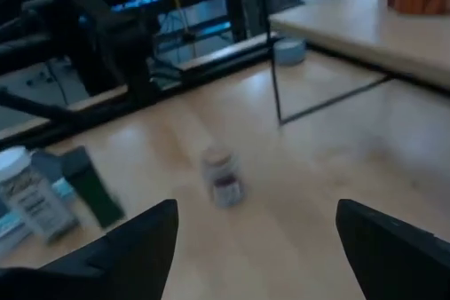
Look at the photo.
Would the gripper's fingertips need to travel more than 10 cm in a straight line to reach the small cork-topped jar at (220, 169)? Return a boolean. true
Tell me: which way should the gripper move sideways to avoid the white-lidded jar at (7, 171), left or right? right
If the camera-carrying gripper advances 9 cm, do the fingertips stop short of the point even with the white-lidded jar at (7, 171)? Return a boolean. true
